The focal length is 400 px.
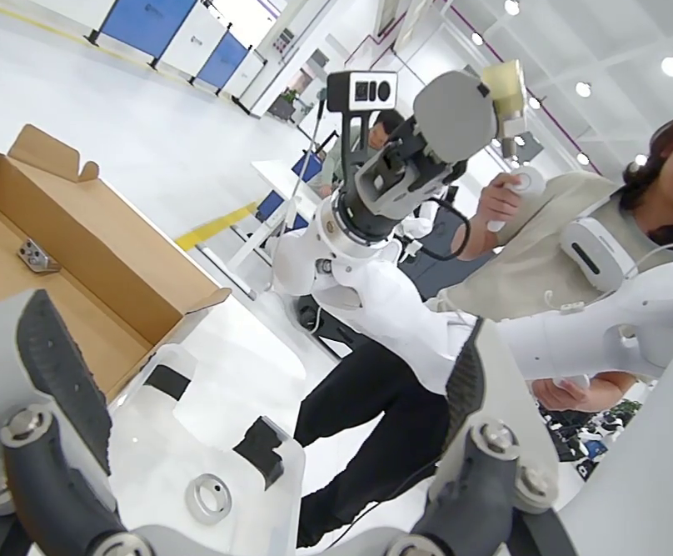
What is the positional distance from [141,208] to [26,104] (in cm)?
83.1

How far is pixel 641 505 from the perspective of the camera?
325mm

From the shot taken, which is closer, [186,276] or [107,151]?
[186,276]

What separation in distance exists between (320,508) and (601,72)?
249.52 inches

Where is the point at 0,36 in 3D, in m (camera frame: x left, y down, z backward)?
(2.136, -1.581, -2.231)

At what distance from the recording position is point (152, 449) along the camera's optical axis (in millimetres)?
388

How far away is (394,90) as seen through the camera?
39.7 centimetres

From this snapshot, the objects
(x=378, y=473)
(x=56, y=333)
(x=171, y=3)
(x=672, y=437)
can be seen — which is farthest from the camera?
(x=171, y=3)

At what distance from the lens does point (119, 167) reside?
7.274 feet

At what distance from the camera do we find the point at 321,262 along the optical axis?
432 mm

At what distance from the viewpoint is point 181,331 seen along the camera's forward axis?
52.5 centimetres

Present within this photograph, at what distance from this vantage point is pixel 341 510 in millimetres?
1030

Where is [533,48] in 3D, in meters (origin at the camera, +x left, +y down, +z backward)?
(-2.693, -3.146, -5.978)

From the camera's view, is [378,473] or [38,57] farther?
[38,57]

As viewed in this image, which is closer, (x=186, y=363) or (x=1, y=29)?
(x=186, y=363)

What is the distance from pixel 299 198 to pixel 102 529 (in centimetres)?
219.0

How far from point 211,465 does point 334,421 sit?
69.1 cm

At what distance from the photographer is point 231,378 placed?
0.59 metres

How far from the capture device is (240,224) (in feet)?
9.91

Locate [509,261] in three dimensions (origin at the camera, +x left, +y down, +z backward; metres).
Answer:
(-0.335, -0.031, -0.843)

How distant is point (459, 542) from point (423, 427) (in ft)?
3.13

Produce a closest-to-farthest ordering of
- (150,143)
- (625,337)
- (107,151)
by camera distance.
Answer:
(625,337) < (107,151) < (150,143)

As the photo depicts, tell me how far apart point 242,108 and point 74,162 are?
18.800ft
